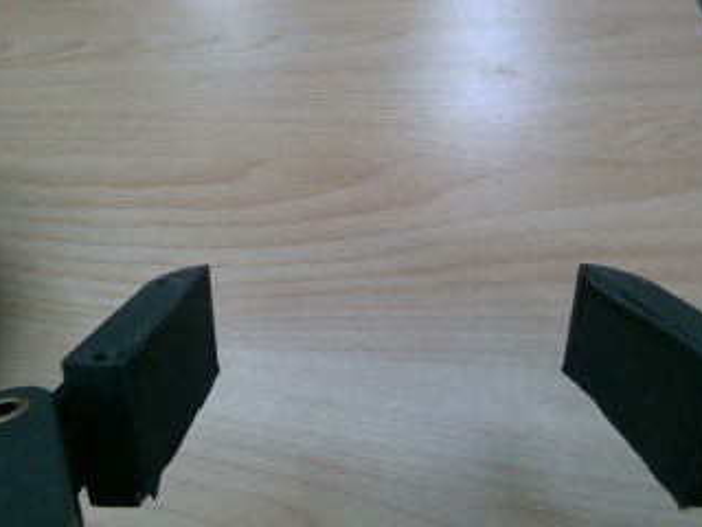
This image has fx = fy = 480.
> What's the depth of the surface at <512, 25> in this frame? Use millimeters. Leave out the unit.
241
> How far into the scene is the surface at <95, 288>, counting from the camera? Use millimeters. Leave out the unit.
175
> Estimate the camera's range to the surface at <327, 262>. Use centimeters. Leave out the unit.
17.1
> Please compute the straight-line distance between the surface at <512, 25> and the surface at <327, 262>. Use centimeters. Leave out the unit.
16.6
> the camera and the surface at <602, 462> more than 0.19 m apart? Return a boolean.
False
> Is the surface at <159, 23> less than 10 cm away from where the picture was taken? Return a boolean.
False
